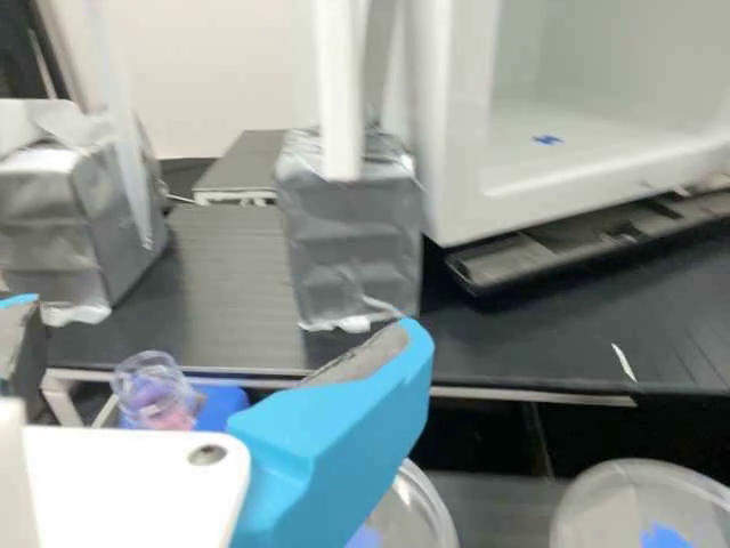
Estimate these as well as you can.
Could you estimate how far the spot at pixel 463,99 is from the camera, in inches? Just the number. 12.5
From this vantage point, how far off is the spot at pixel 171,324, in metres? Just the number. 0.410
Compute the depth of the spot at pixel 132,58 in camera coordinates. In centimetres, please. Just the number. 116.1
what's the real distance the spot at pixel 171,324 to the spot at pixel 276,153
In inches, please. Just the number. 16.5
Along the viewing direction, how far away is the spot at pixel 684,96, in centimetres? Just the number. 45.6
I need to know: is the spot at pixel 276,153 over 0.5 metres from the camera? Yes.
